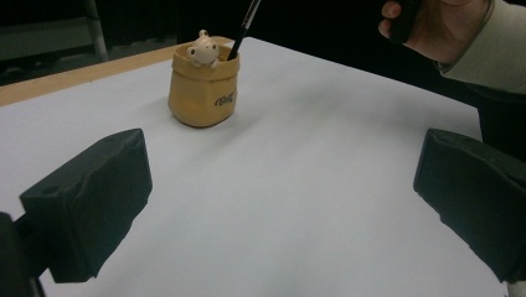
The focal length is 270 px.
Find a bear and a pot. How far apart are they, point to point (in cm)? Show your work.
Bear: at (202, 48), depth ≈ 26.2 cm
Pot: at (204, 89), depth ≈ 29.4 cm
Offset across the image ≈ 3.4 cm
Depth offset = 29.4 − 26.2 = 3.2 cm
Total distance = √(offset across the image² + depth offset²) = √(3.4² + 3.2²) = 4.7 cm
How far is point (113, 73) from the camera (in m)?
0.453
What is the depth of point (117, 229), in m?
0.069
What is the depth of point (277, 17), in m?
0.867
